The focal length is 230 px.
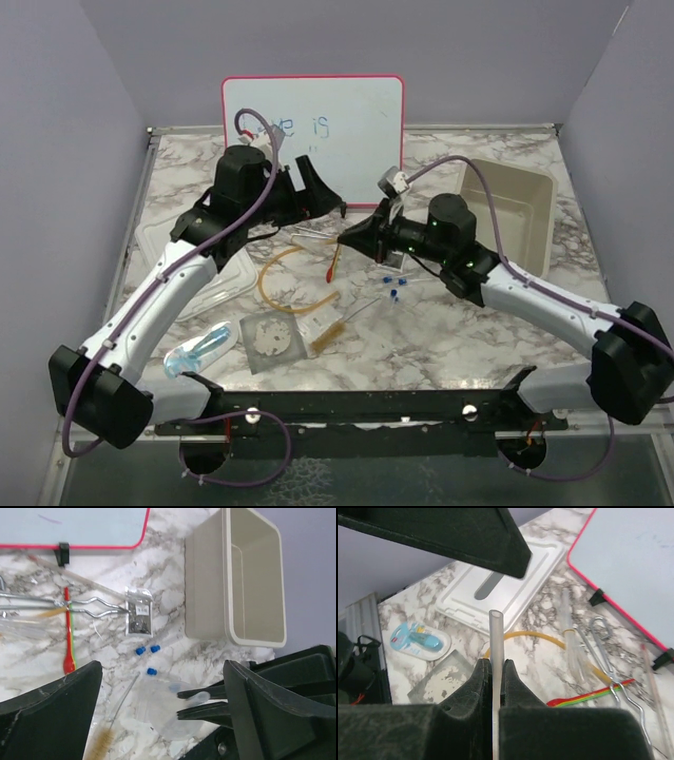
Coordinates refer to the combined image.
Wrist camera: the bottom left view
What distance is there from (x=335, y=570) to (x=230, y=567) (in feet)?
1.330

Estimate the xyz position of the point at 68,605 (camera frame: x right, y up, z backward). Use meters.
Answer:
(-0.157, 0.045, -0.364)

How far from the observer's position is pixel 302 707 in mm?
71

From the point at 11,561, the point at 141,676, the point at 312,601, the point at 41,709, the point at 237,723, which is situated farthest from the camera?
the point at 312,601

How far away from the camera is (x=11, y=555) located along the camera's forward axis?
32.9cm

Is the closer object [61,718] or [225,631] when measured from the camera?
[61,718]

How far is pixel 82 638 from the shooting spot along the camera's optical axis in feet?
1.245

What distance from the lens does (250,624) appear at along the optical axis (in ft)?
1.897

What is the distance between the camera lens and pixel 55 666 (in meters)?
0.350

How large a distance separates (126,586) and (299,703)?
0.399m

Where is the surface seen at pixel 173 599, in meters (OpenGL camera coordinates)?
(0.012, 0.076, -0.506)

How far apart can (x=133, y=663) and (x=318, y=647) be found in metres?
0.318

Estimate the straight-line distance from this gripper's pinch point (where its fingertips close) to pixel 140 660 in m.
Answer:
0.299

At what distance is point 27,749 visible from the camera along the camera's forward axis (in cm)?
7.2

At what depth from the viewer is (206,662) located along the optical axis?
55.4 centimetres

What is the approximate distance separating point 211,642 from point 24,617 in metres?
0.399

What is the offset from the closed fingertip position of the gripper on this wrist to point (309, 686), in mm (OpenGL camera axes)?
(112, -20, -21)

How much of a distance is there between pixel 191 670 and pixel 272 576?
301 millimetres

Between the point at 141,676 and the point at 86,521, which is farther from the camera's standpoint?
the point at 141,676

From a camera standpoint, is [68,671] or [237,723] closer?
[237,723]

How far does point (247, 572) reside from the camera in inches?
23.47

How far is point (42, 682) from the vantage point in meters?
0.338

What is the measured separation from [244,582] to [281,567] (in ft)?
0.330

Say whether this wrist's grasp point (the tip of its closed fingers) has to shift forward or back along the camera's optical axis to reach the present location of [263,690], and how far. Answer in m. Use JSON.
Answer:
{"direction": "back", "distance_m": 0.058}

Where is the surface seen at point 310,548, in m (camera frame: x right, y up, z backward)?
(0.410, 0.246, -0.639)

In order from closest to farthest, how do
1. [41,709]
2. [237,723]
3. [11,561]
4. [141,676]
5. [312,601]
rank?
[41,709], [237,723], [11,561], [141,676], [312,601]

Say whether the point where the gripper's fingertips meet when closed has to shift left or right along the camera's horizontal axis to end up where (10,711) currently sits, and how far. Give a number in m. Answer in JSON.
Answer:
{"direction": "left", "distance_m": 0.045}
